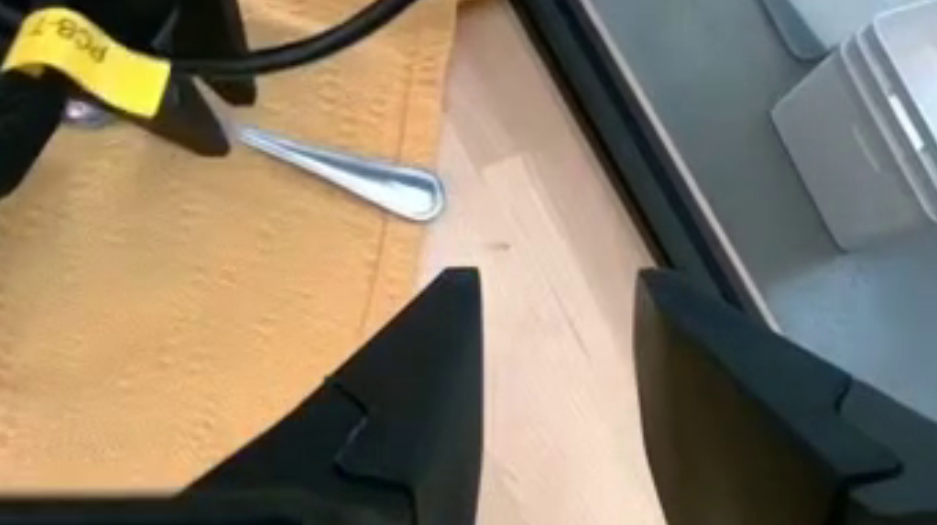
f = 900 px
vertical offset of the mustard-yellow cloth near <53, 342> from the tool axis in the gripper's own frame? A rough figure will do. Down 10cm.
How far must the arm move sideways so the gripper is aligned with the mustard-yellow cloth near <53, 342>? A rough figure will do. Left 15cm.
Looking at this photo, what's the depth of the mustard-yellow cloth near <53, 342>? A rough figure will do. 29cm.
